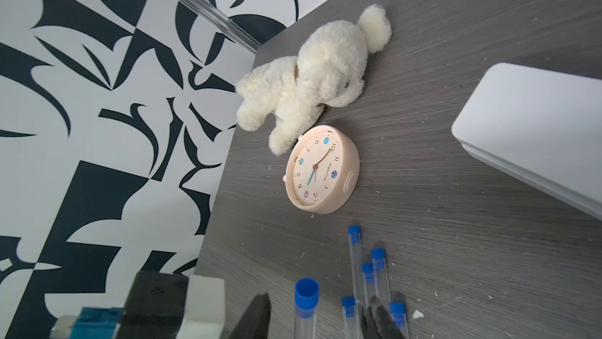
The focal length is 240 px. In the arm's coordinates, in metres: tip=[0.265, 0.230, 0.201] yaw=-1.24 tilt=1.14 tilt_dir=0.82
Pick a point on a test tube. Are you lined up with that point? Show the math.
Test tube: at (397, 307)
Going straight down, the gripper lands at: (480, 304)
Gap right in the image ~ -0.072 m
Gap up in the image ~ -0.003 m
Image right, in the arm's axes = (cos(yaw), sin(yaw)) = (cos(-1.24), sin(-1.24)) = (0.325, -0.946)
Image up, in the arm's axes = (-sin(yaw), cos(yaw)) = (0.946, 0.325)
Move = gap right * image right + gap up * image up = -0.072 * (0.325, -0.946) + (-0.003) * (0.946, 0.325) = (-0.026, 0.067) m
Target = tip + move = (0.265, 0.230) + (-0.026, 0.067) = (0.239, 0.297) m
Length of the move = sqrt((-0.026)**2 + 0.067**2) = 0.072 m
Lined up (within 0.02 m)? 0.072 >= 0.02, so no
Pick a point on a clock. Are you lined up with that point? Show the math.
Clock: at (322, 171)
Going straight down, the gripper lands at: (480, 304)
Gap right in the image ~ -0.151 m
Gap up in the image ~ 0.155 m
Image right, in the arm's axes = (cos(yaw), sin(yaw)) = (cos(-1.24), sin(-1.24)) = (0.325, -0.946)
Image up, in the arm's axes = (-sin(yaw), cos(yaw)) = (0.946, 0.325)
Move = gap right * image right + gap up * image up = -0.151 * (0.325, -0.946) + 0.155 * (0.946, 0.325) = (0.098, 0.193) m
Target = tip + move = (0.265, 0.230) + (0.098, 0.193) = (0.363, 0.423) m
Length of the move = sqrt(0.098**2 + 0.193**2) = 0.216 m
Lined up (within 0.02 m)? 0.216 >= 0.02, so no
